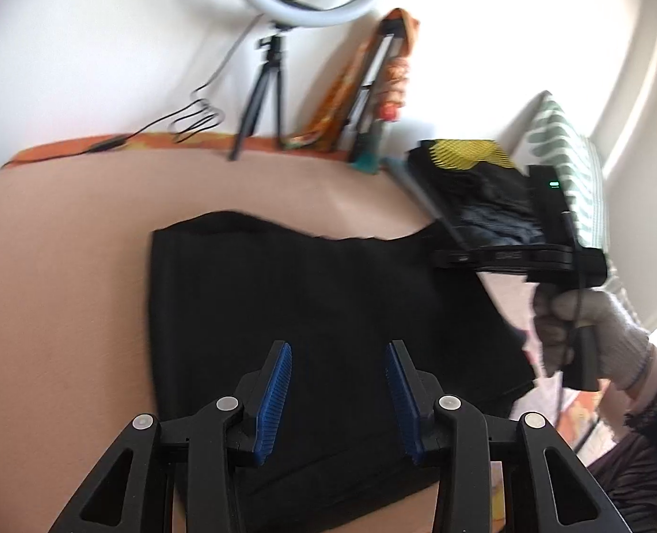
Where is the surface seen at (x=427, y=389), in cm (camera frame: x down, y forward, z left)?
(3.7, 8.1, -3.0)

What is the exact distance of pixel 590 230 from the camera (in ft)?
2.157

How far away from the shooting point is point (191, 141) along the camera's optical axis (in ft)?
1.305

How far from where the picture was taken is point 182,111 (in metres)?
0.381

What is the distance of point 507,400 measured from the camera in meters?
0.187

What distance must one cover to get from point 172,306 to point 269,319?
71 mm

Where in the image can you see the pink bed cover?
[60,262]

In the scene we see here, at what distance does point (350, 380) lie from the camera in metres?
0.183

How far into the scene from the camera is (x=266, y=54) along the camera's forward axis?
1.043 feet

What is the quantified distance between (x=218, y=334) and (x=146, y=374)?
6.2 cm

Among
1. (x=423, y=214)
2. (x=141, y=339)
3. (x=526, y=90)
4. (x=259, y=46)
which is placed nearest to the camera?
(x=141, y=339)

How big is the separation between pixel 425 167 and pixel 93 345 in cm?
49.6

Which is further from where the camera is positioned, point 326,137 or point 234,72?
point 326,137

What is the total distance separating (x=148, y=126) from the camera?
0.371 m

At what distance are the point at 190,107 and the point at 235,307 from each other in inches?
14.51

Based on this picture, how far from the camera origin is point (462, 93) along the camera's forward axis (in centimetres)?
53.4

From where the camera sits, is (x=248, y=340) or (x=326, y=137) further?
(x=326, y=137)

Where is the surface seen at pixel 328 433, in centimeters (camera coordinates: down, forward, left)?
(9.7, 15.4, 0.1)
